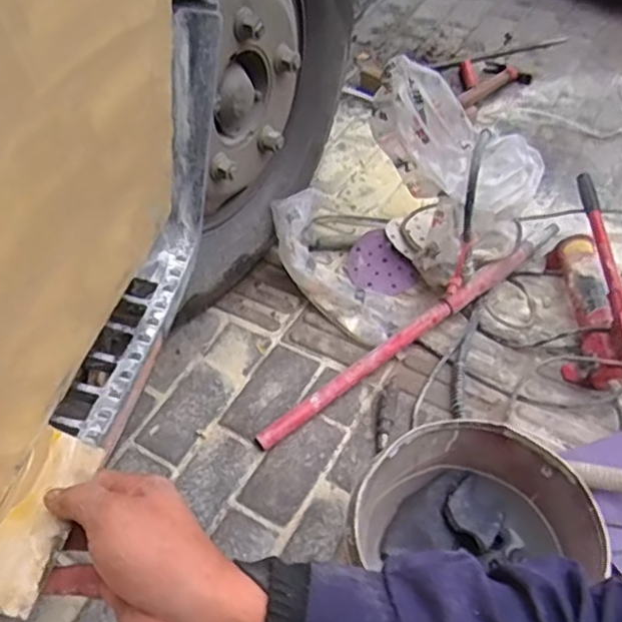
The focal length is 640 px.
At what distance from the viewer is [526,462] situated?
74.0cm

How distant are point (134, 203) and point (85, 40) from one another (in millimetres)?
145

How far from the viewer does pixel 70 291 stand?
18.64 inches

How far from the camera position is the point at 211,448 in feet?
3.274

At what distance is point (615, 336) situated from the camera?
3.303 feet

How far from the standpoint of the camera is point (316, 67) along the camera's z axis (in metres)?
1.141

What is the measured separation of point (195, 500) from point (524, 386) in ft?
1.841

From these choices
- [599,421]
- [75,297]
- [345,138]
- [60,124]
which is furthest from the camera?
[345,138]

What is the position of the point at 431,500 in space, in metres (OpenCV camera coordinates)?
(0.142, 0.226, 0.751)

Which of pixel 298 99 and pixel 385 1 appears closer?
pixel 298 99

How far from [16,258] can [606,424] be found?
914 mm

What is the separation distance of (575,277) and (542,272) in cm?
10.1

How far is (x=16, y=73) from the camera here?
0.361 meters

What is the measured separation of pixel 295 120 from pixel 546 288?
1.803ft

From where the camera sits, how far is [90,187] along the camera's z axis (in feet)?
1.546

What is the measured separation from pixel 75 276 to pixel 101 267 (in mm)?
40

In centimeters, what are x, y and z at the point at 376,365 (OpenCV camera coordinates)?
(10.6, 9.1, 105.5)

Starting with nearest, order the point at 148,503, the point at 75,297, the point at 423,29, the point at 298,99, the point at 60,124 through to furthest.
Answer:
the point at 148,503 < the point at 60,124 < the point at 75,297 < the point at 298,99 < the point at 423,29

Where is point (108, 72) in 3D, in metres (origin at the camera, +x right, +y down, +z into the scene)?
(-0.145, -0.169, 0.465)

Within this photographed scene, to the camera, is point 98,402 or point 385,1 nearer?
point 98,402

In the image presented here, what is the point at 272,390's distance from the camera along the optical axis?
1.060 meters

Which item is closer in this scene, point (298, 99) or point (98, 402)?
point (98, 402)

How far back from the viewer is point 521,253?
120.2 centimetres
